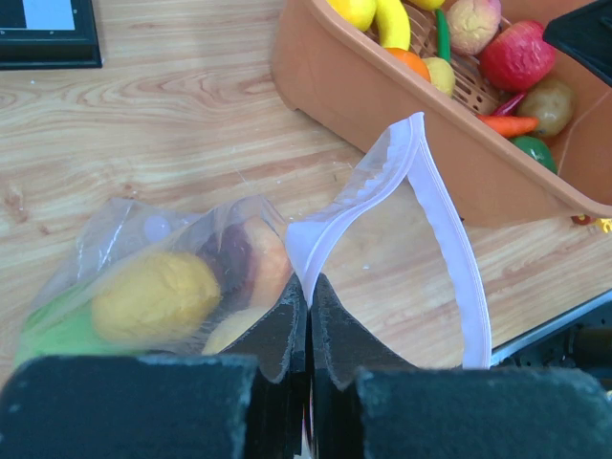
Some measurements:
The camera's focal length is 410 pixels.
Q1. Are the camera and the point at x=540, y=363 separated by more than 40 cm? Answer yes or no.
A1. yes

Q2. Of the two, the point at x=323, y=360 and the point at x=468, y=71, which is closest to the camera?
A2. point at x=323, y=360

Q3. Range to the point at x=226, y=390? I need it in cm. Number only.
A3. 3.3

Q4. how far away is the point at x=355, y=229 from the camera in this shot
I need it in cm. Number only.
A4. 45.0

